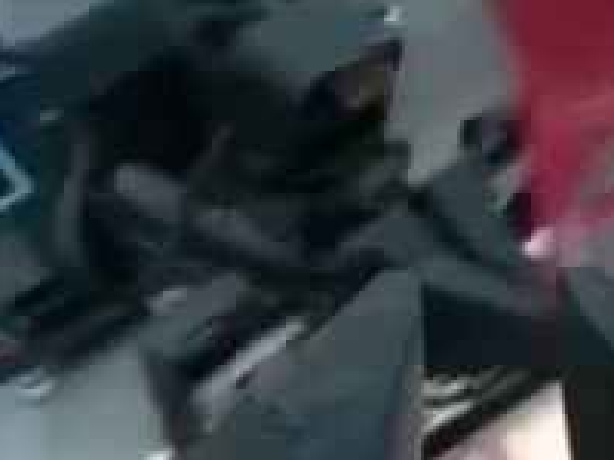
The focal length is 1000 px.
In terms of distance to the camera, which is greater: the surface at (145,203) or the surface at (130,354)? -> surface at (130,354)
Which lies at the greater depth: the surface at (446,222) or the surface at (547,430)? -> surface at (547,430)
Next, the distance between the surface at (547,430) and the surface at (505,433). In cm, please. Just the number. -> 3.1
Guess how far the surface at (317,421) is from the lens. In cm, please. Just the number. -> 7.1
